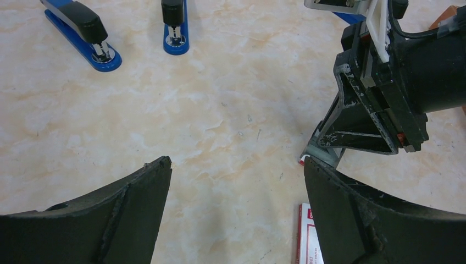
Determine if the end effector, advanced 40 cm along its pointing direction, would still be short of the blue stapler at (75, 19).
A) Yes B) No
B
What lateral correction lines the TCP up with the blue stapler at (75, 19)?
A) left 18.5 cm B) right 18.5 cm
A
